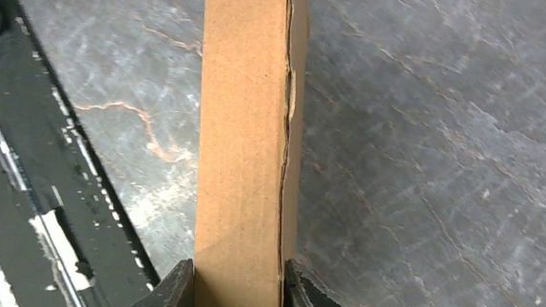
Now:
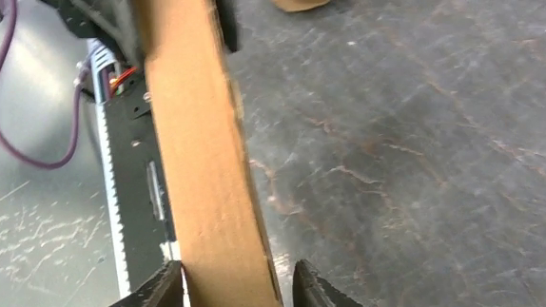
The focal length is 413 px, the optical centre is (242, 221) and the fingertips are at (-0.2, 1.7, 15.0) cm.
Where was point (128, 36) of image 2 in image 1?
out of view
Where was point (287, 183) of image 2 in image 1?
[166, 125]
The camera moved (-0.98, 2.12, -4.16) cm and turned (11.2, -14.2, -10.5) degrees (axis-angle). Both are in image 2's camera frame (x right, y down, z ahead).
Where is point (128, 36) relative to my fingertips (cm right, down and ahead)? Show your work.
Match in image 1: out of view, so can't triangulate
Estimated depth: about 16.0 cm
Right of the camera = (x - centre x) * depth / focal length = (128 - 242) * 16.0 / 413 = -4.4 cm
Down from the camera = (y - centre y) * depth / focal length = (36 - 221) * 16.0 / 413 = -7.2 cm
From the fingertips = (right, down, depth) - fingertips = (-4.4, -7.2, 16.0) - (-0.2, 1.7, 15.0) = (-4.2, -8.9, 1.0) cm
Would closing now pinch that exact spot? no
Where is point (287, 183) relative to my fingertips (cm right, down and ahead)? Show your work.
Match in image 1: (166, 125)
Lens distortion: small
Corrected for the turn = (166, 125) rotated by (-11.2, 14.2, 10.5) degrees = (280, 205)
Disparity in y = 205 - 183 = 22 px
Pixels from centre = 205 - 221 = -16 px
Depth = (focal length * move down - pixels from centre * move ahead) / disparity = (413 * 2.12 - (-16) * (-4.16)) / 22 = (875.56 - 66.56) / 22 = 809 / 22 = 36.8 cm
Right of the camera = (x - centre x) * depth / focal length = (287 - 242) * 36.8 / 413 = 4.0 cm
Down from the camera = (y - centre y) * depth / focal length = (183 - 221) * 36.8 / 413 = -3.4 cm
From the fingertips = (right, down, depth) - fingertips = (4.0, -3.4, 36.8) - (-0.2, 1.7, 15.0) = (4.2, -5.1, 21.8) cm
Would closing now pinch that exact spot? no
